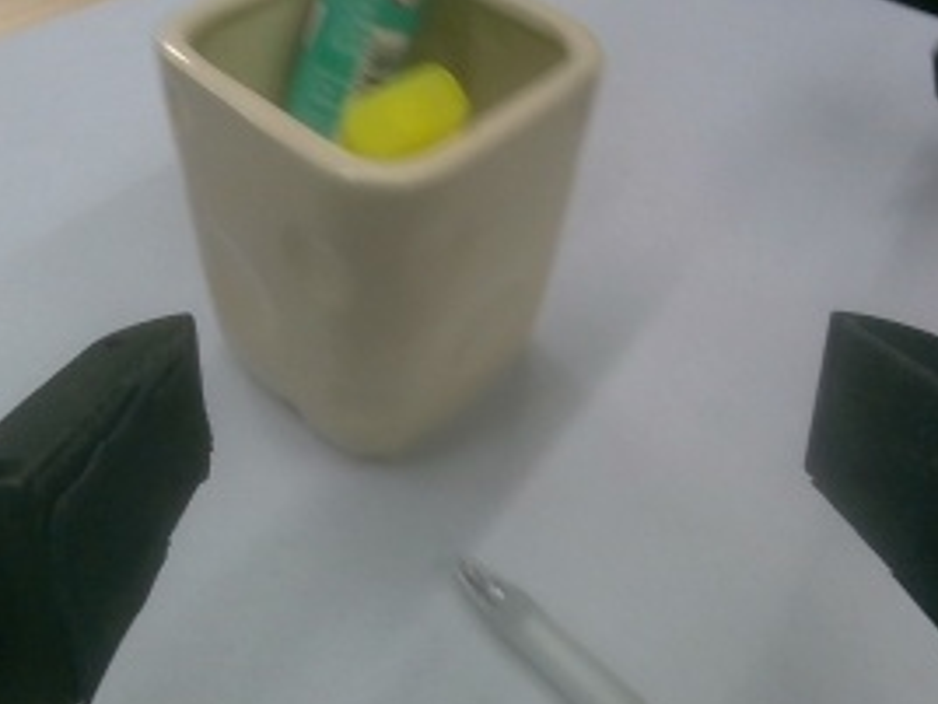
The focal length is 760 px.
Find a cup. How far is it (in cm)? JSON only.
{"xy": [376, 260], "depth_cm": 15.2}
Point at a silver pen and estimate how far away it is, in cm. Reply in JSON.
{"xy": [589, 688], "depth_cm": 17.6}
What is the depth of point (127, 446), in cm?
7.5
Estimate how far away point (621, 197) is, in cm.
30.6
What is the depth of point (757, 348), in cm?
25.9
